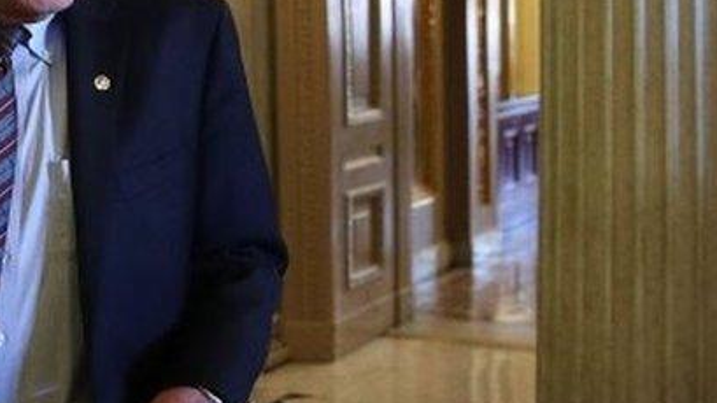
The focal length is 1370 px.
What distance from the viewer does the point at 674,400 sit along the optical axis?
2.68 metres

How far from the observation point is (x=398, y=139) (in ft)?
22.5

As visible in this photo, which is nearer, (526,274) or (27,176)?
(27,176)

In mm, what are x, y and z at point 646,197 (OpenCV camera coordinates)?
(527, -10, 2624)

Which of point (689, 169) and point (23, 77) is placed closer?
point (23, 77)

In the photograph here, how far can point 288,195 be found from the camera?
622 cm

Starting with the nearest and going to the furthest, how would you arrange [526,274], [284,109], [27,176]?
[27,176] < [284,109] < [526,274]

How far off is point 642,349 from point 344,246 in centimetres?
371

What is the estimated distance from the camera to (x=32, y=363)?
5.11ft

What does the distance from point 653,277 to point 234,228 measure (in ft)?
4.04

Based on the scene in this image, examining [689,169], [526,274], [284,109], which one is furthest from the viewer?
[526,274]

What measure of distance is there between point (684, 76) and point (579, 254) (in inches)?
15.3

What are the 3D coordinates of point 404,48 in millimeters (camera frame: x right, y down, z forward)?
(221, -757, 6821)

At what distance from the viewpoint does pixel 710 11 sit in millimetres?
2614

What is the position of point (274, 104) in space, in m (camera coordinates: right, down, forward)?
(-0.38, -0.44, 6.21)

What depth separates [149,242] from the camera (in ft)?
5.11

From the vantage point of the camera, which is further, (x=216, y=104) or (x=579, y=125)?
(x=579, y=125)

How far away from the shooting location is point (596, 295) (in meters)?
2.69

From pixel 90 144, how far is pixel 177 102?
0.13m

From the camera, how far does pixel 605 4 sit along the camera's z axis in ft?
8.57

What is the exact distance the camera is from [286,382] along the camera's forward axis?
5.95m

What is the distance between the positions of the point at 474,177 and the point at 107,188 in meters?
7.25

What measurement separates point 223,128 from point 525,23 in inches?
360
